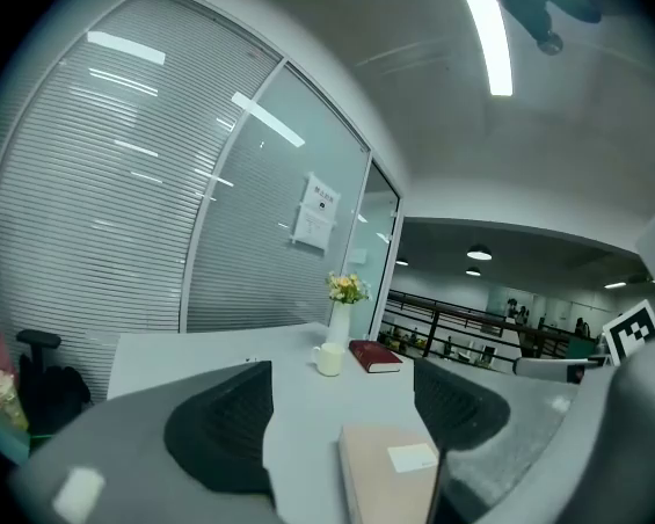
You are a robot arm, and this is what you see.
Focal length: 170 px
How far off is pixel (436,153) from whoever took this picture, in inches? ~81.2 inches.
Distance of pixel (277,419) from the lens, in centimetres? ~29.3 centimetres.
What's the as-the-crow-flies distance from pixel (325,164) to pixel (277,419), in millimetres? ~1360 millimetres.
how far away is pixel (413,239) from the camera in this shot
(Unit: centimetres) ~523.7 centimetres.
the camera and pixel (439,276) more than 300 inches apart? Nope.
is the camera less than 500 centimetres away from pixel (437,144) Yep.
